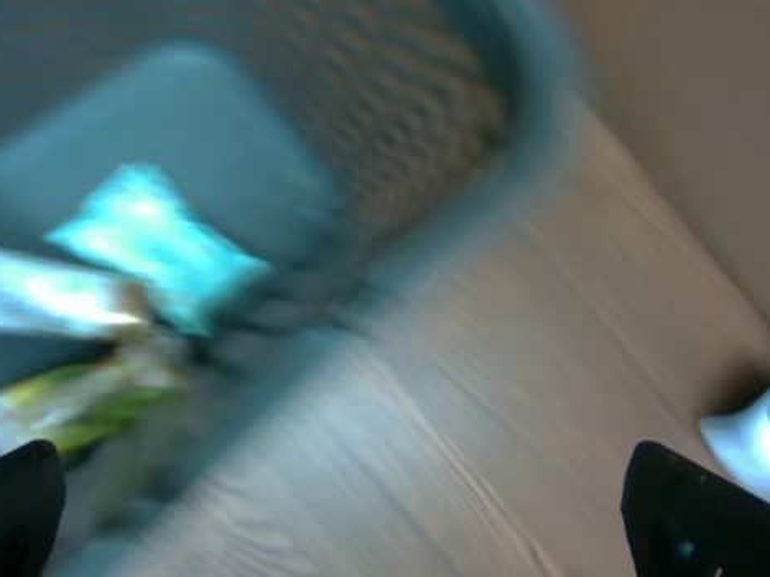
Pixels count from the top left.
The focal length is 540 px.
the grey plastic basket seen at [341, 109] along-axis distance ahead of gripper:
32.8 centimeters
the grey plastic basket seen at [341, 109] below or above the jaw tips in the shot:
above
